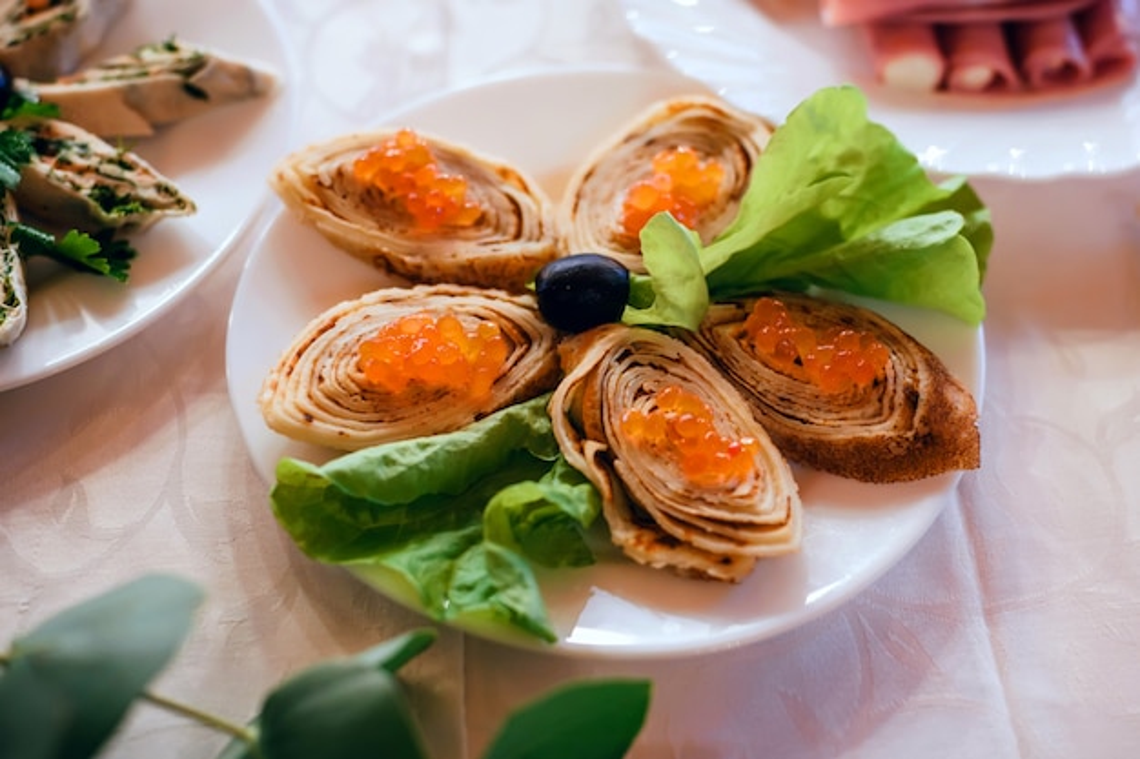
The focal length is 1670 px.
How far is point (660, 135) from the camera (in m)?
0.493
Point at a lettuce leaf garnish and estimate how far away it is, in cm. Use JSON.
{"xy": [836, 221], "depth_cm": 45.9}
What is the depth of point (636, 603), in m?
0.397
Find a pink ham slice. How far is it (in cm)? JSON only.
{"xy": [978, 59], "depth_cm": 52.1}
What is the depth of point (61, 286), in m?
0.462
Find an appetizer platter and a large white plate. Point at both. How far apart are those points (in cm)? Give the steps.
Appetizer platter: pixel (554, 414), depth ≈ 42.2 cm
Large white plate: pixel (609, 585), depth ≈ 40.0 cm
Offset across the image ≈ 4.3 cm
Depth offset = 42.2 − 40.0 = 2.2 cm
Total distance = √(offset across the image² + depth offset²) = √(4.3² + 2.2²) = 4.8 cm
